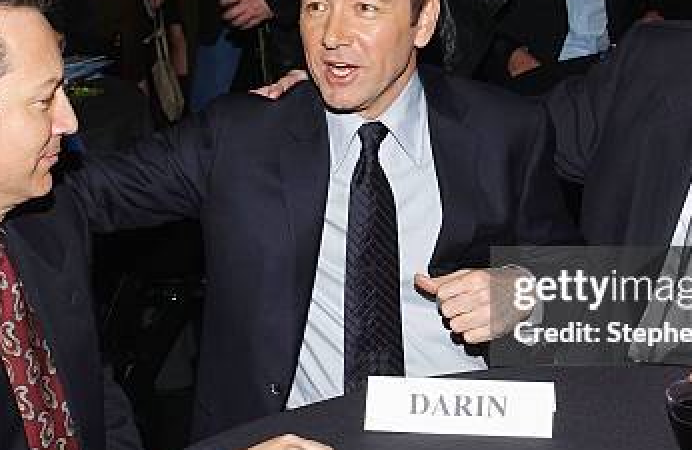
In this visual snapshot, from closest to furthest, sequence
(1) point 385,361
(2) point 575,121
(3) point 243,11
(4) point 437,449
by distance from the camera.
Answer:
(4) point 437,449, (1) point 385,361, (2) point 575,121, (3) point 243,11

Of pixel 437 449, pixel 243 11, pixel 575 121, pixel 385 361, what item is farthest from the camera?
pixel 243 11

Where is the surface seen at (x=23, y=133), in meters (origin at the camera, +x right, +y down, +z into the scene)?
(-0.52, -0.15, 2.21)

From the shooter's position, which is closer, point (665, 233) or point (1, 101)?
point (1, 101)

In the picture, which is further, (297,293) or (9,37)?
(297,293)

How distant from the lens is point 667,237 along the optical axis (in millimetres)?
3018

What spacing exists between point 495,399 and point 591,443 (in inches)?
6.6

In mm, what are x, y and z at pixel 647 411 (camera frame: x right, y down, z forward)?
(498, 308, 2259)

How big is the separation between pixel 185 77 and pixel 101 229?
405cm

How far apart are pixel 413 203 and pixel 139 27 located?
3439 millimetres

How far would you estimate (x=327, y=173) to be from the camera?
283 cm

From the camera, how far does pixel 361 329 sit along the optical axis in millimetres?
2750

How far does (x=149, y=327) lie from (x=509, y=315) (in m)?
1.45

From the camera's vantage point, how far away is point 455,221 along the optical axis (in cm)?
284

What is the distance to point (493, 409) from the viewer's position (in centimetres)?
220

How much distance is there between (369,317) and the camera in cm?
275

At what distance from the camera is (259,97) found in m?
2.94

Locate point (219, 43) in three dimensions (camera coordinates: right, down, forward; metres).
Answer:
(-0.53, -0.76, 5.71)

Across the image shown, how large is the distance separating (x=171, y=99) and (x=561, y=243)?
356cm

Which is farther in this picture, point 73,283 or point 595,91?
point 595,91

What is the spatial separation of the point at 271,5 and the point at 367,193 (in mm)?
1911

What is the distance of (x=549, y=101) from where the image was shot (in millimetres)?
3335

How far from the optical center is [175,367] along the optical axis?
185 inches
